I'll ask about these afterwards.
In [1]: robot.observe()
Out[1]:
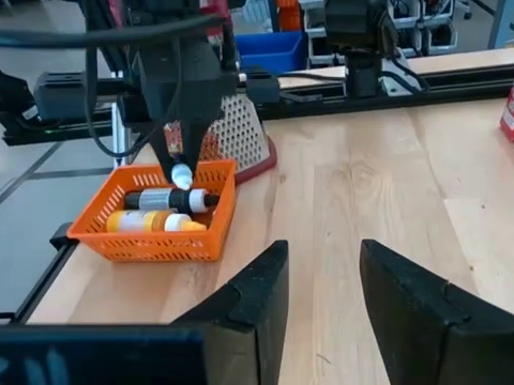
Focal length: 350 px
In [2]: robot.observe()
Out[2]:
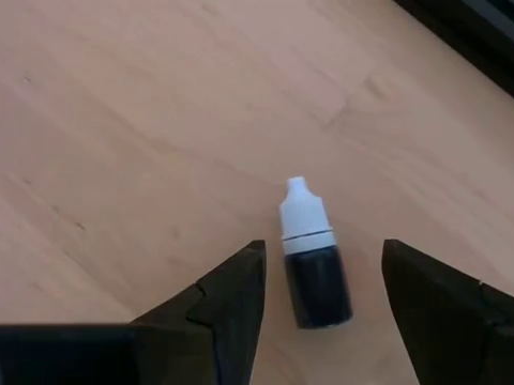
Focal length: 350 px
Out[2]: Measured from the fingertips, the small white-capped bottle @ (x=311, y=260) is 0.6 cm away.
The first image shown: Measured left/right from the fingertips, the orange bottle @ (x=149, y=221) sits 15.3 cm left.
